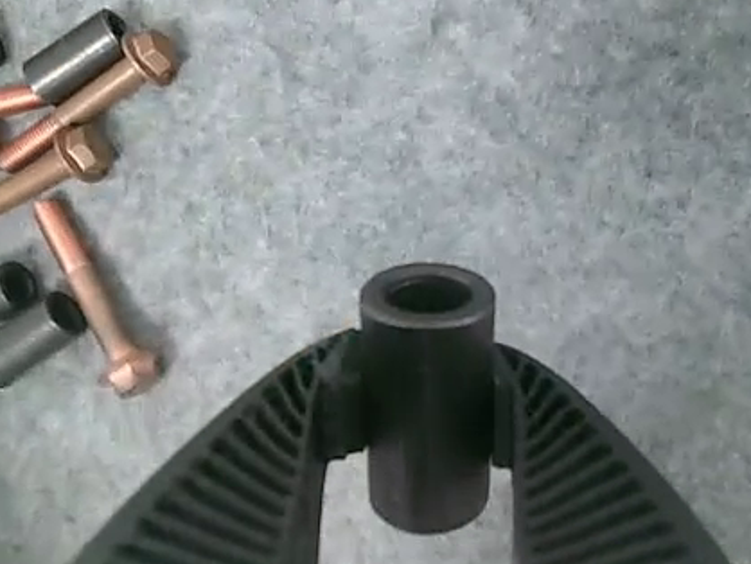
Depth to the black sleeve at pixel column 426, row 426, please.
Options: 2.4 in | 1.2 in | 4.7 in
4.7 in

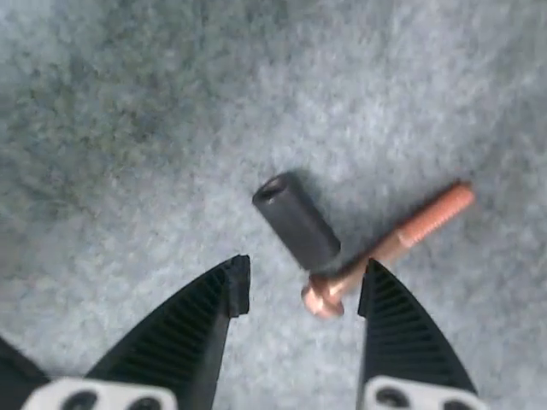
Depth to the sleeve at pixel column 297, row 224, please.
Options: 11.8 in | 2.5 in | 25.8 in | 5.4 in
5.4 in

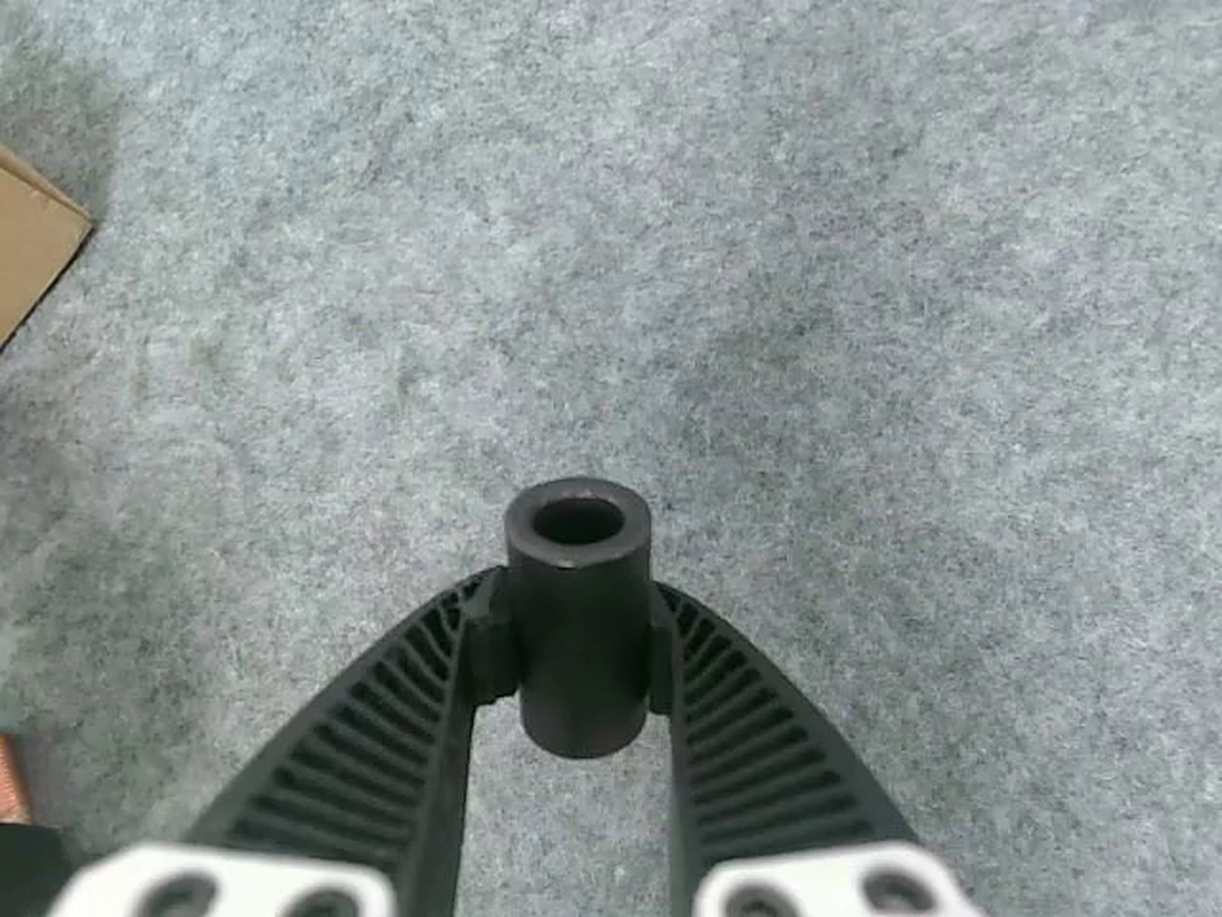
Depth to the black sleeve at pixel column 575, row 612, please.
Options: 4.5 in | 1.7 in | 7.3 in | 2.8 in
4.5 in

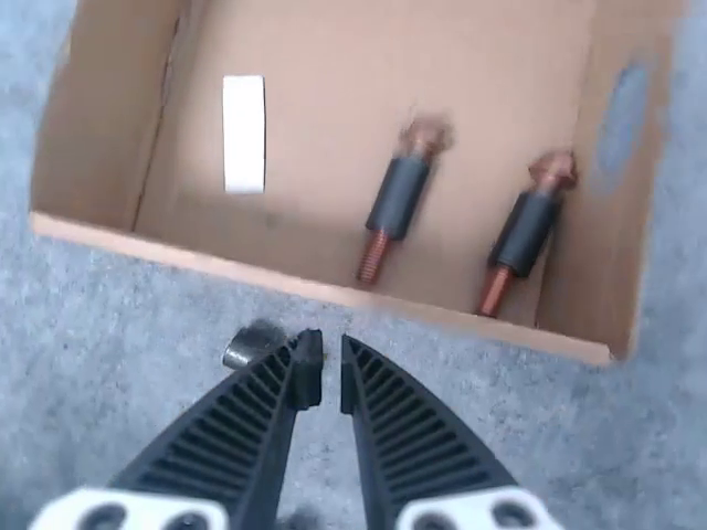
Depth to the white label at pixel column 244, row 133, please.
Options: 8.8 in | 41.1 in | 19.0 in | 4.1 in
8.8 in

